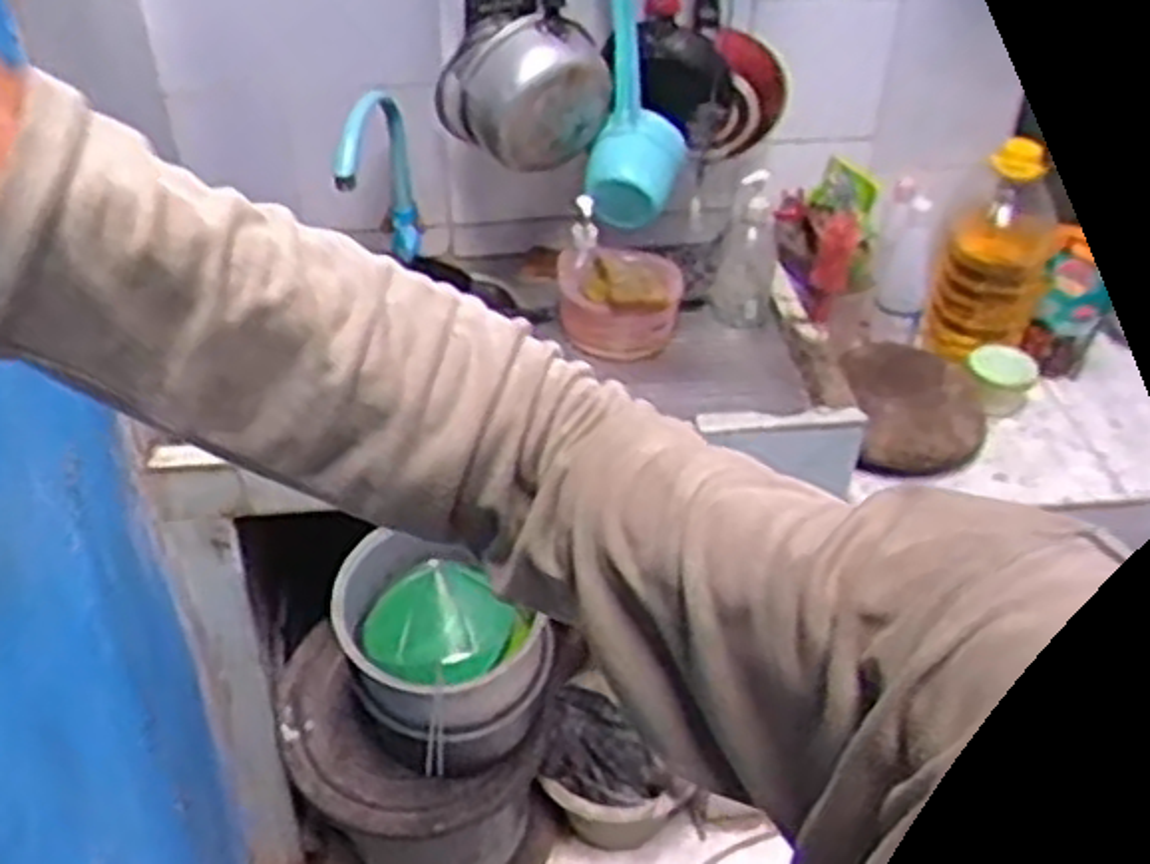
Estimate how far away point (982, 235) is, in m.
1.479
